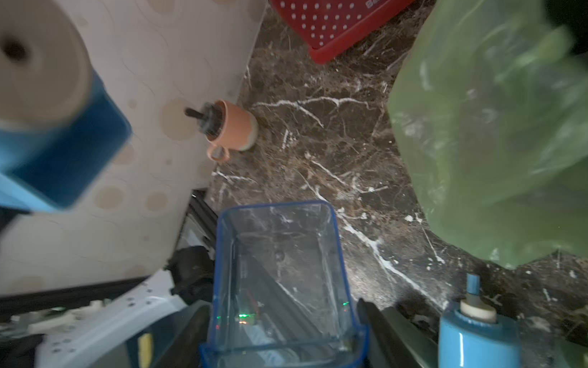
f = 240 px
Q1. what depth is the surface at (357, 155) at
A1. Around 38.8 cm.

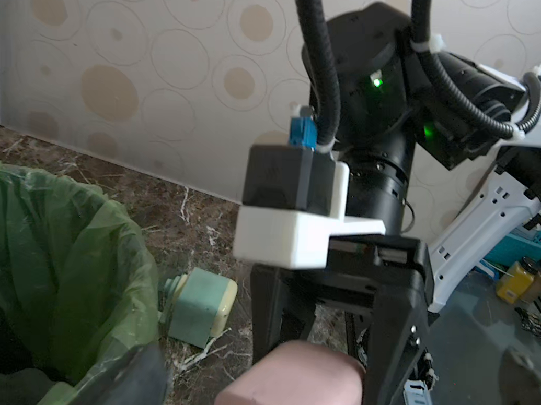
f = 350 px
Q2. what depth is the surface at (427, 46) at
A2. Around 18.3 cm.

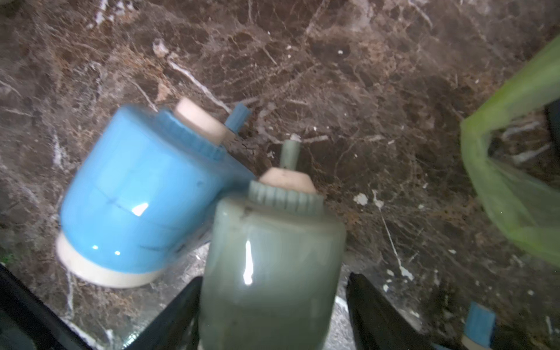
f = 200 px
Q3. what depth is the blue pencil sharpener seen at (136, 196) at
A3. Around 7.3 cm.

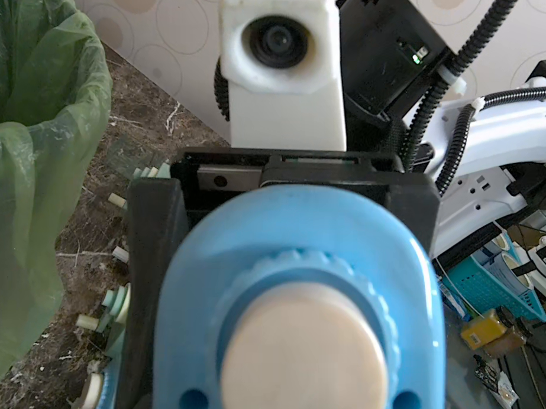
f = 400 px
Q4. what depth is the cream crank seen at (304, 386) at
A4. Around 6.2 cm.

